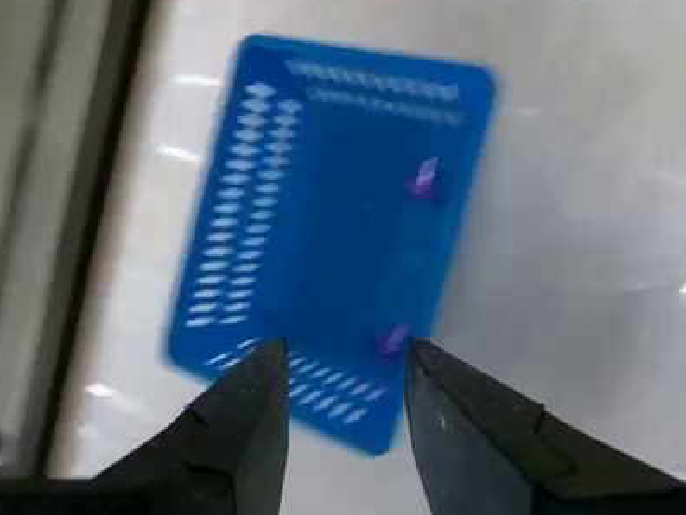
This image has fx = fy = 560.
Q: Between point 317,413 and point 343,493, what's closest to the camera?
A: Should be point 317,413.
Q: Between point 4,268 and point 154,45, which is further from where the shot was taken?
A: Point 4,268 is further away.
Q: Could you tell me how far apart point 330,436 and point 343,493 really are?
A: Just about 7.7 cm.
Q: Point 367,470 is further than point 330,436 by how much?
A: My estimate is 5.6 cm.
